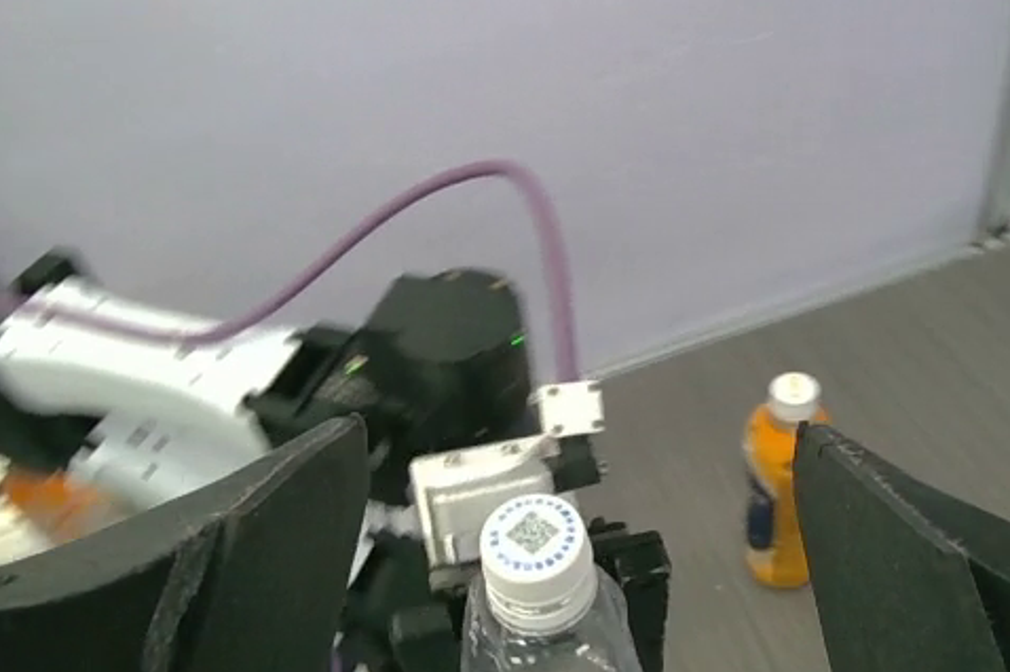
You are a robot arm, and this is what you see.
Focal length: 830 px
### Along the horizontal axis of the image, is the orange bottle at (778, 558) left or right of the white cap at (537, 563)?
right

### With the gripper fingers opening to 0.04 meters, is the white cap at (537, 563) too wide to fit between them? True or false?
false

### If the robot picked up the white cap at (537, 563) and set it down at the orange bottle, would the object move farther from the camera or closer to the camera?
farther

